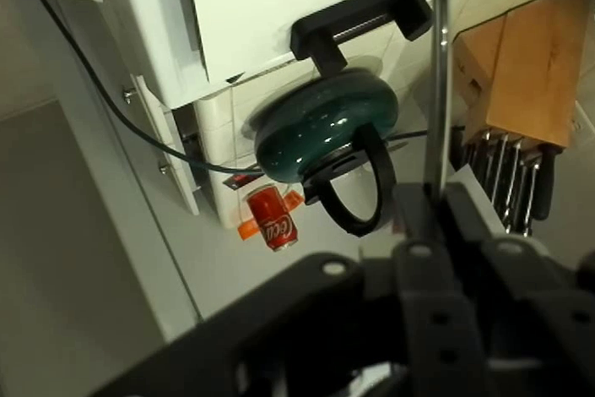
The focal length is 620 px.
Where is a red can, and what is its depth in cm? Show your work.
Pixel: (264, 198)
Edge pixels: (259, 189), (286, 247)
Apparent size = √((286 - 259)² + (247 - 189)²) = 64 px
True size ≈ 12.8 cm
Distance from the camera = focal length × true size / apparent size = 620 × 12.8 / 64 = 124.0 cm
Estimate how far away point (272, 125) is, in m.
0.852
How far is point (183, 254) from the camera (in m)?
1.472
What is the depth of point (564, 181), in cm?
124.0
